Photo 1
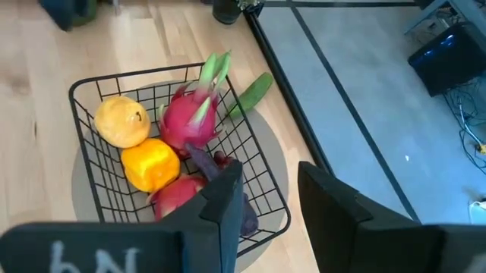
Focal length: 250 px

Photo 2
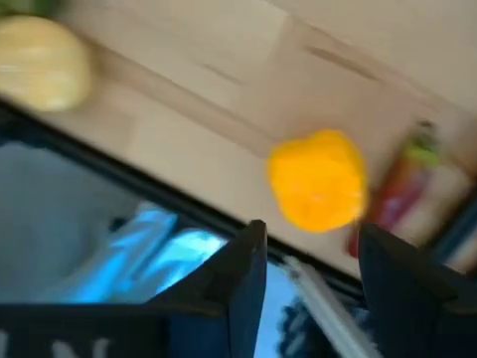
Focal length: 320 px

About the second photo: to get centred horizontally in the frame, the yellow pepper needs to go left.
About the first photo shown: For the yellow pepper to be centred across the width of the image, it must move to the right.
